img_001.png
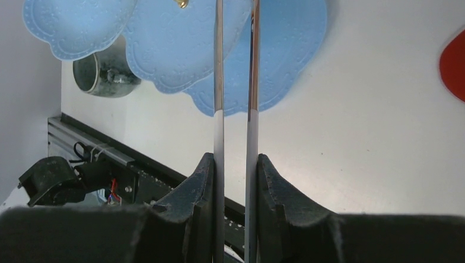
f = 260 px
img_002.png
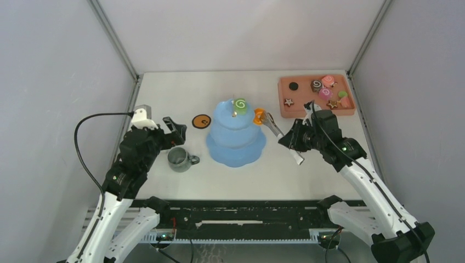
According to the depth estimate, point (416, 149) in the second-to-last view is 26 cm from the camera.
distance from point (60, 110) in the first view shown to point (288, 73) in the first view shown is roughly 72 cm
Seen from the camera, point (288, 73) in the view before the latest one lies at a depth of 32 cm.
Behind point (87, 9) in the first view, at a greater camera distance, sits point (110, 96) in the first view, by 27 cm.
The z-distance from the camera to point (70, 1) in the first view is 21 cm.
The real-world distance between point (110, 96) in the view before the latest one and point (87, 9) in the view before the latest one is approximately 29 cm.
